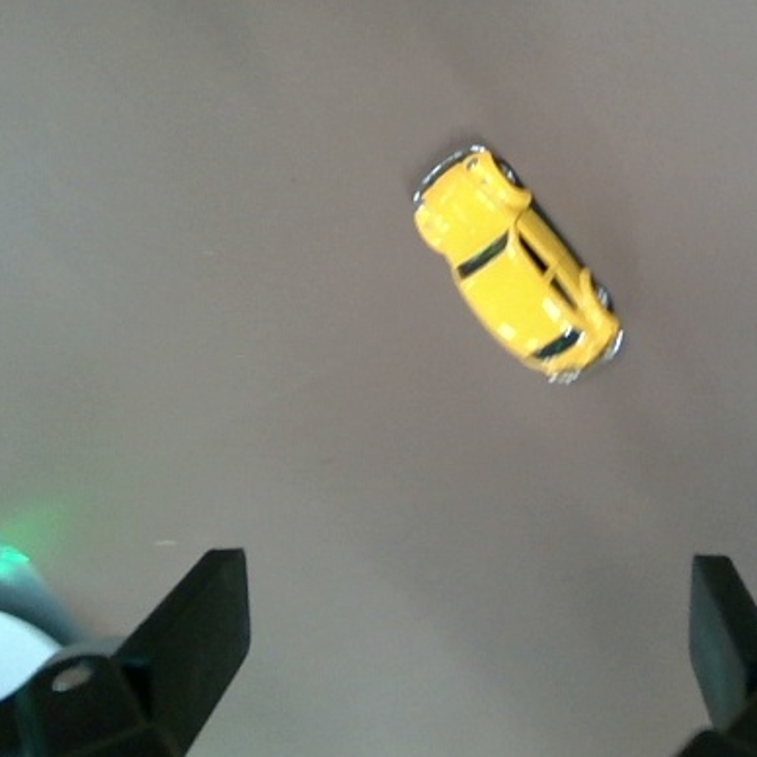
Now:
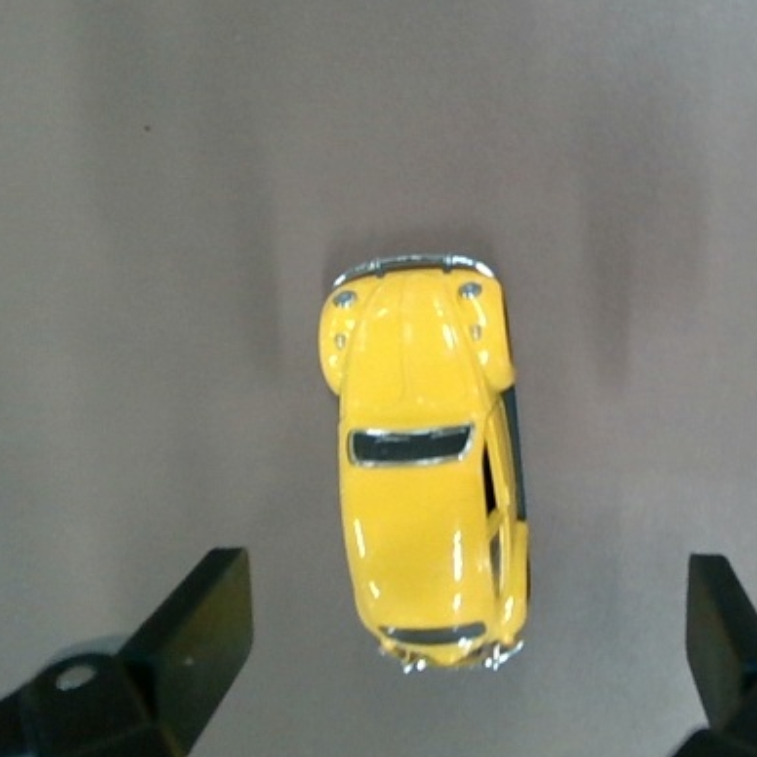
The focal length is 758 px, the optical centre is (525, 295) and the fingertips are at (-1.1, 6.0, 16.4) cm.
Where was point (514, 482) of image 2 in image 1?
[560, 246]
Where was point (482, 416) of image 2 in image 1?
[511, 223]
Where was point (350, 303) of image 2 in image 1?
[423, 205]
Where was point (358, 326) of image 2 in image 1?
[433, 213]
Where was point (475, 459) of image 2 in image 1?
[515, 247]
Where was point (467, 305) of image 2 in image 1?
[475, 173]
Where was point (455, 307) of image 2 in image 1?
[470, 177]
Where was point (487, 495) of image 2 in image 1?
[535, 262]
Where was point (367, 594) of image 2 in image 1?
[506, 333]
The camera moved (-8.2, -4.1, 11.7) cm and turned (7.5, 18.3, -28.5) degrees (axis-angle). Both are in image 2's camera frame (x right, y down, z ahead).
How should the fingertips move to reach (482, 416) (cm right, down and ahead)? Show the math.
In image 1: (511, 223)
Lens distortion: small
Without the rotation = (511, 223) rotated by (-7.5, -18.3, 28.5) degrees = (284, 259)
Disparity in x = 284 - 482 = -198 px
Pixels from centre = 284 - 525 = -241 px
Depth = (focal length · move right - pixels from centre · move ahead) / disparity = (758 · (-8.2) - (-241) · 11.7) / (-198) = (-6215.6 - (-2819.7)) / (-198) = -3395.9 / (-198) = 17.2 cm
Right of the camera = (x - centre x) · depth / focal length = (482 - 525) · 17.2 / 758 = -1.0 cm
Down from the camera = (y - centre y) · depth / focal length = (416 - 295) · 17.2 / 758 = 2.7 cm
Offset = (right, down, depth) - fingertips = (-1.0, 2.7, 17.2) - (-1.1, 6.0, 16.4) = (0.1, -3.3, 0.8) cm
Between the fingers? no
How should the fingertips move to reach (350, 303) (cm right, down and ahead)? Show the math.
In image 1: (423, 205)
Lens distortion: small
Without the rotation = (423, 205) rotated by (-7.5, -18.3, 28.5) degrees = (207, 195)
Disparity in x = 207 - 350 = -143 px
Pixels from centre = 207 - 525 = -318 px
Depth = (focal length · move right - pixels from centre · move ahead) / disparity = (758 · (-8.2) - (-318) · 11.7) / (-143) = (-6215.6 - (-3720.6)) / (-143) = -2495 / (-143) = 17.4 cm
Right of the camera = (x - centre x) · depth / focal length = (350 - 525) · 17.4 / 758 = -4.0 cm
Down from the camera = (y - centre y) · depth / focal length = (303 - 295) · 17.4 / 758 = 0.2 cm
Offset = (right, down, depth) - fingertips = (-4.0, 0.2, 17.4) - (-1.1, 6.0, 16.4) = (-2.9, -5.8, 1.0) cm
Between the fingers? no
